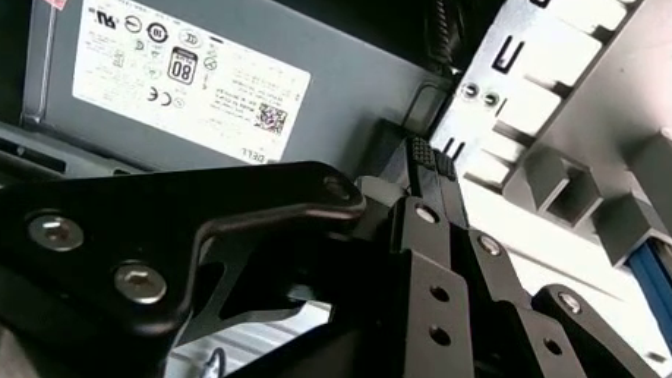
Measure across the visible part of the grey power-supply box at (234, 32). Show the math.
True span ≈ 13.3 cm
Endpoints: (31, 15), (423, 49)
Span in the image = sqrt((423 - 31)^2 + (49 - 15)^2) = 393 px
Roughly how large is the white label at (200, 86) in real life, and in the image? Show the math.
True span ≈ 7.7 cm
Endpoints: (79, 39), (293, 122)
Span in the image = sqrt((293 - 79)^2 + (122 - 39)^2) = 230 px
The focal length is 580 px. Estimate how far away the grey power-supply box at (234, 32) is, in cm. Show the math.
Distance from the camera = focal length * true span / span in the image = 580 * 13.3 / 393 = 19.6 cm
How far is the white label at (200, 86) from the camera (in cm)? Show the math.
Distance from the camera = focal length * true span / span in the image = 580 * 7.7 / 230 = 19.4 cm
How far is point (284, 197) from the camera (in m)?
0.103
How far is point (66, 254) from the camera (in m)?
0.071
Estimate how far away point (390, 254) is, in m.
0.110
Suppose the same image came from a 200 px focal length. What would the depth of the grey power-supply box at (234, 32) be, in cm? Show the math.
Distance from the camera = focal length * true span / span in the image = 200 * 13.3 / 393 = 6.8 cm
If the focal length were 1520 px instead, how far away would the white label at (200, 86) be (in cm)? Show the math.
Distance from the camera = focal length * true span / span in the image = 1520 * 7.7 / 230 = 50.9 cm
